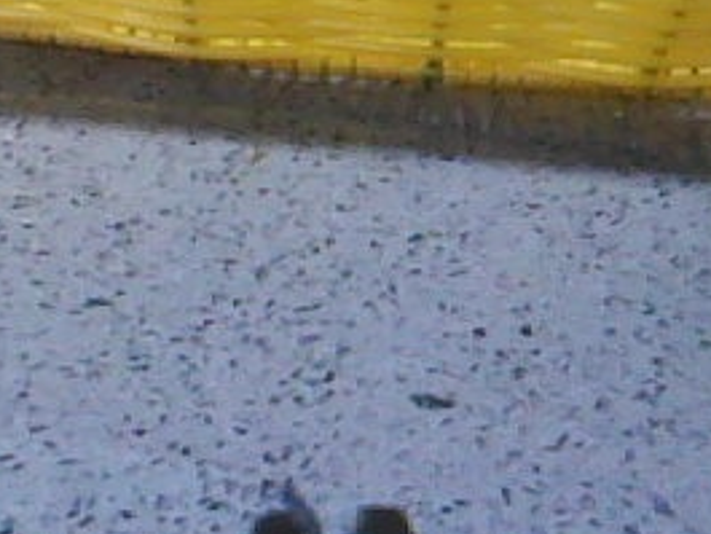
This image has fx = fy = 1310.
1. What's the distance to pixel (71,248) from the camera position? Answer in centimeters.
21.7 cm
2. is pixel (71,457) further away than 12 cm from cam
Return a boolean.
True
3. Which is further off, pixel (175,331) or pixel (468,87)?
Pixel (468,87)
